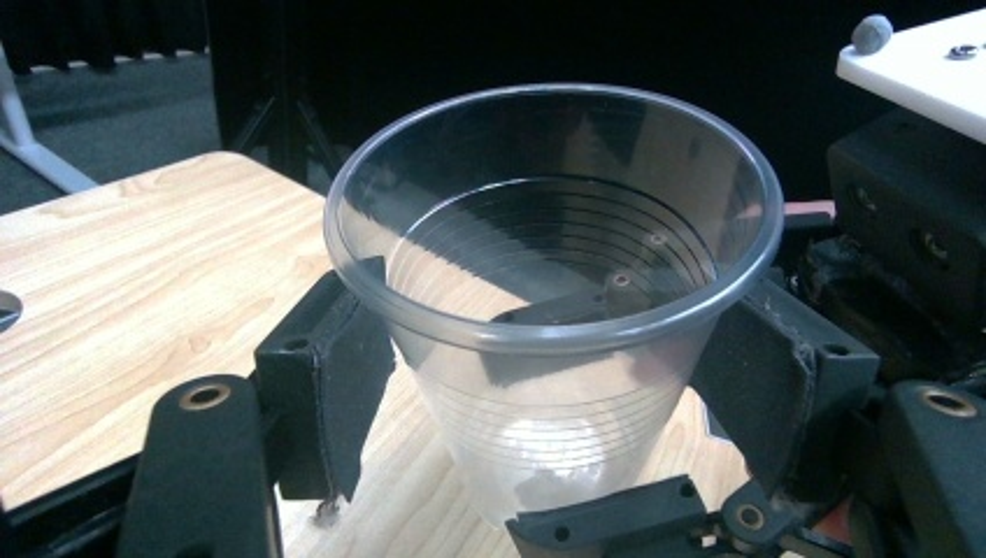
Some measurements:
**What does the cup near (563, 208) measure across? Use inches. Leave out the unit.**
2.7

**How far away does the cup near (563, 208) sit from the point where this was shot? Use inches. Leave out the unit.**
5.4

